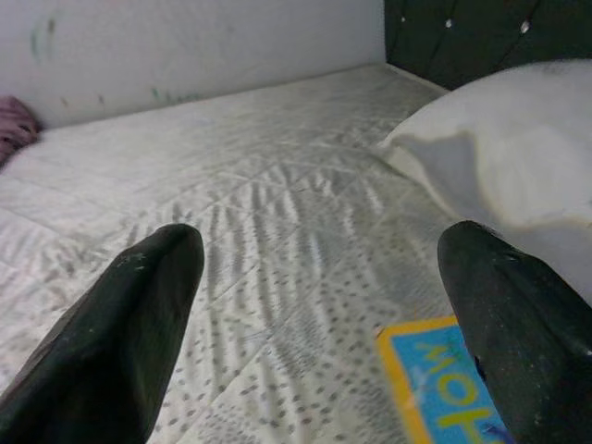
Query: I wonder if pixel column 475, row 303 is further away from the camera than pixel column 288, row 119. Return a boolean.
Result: false
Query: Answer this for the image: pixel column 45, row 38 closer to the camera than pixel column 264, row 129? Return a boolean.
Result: false
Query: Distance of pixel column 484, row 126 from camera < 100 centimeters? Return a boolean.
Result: true
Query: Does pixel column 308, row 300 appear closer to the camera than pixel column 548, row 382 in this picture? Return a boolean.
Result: false
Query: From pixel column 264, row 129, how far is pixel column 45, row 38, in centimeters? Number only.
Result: 82.7
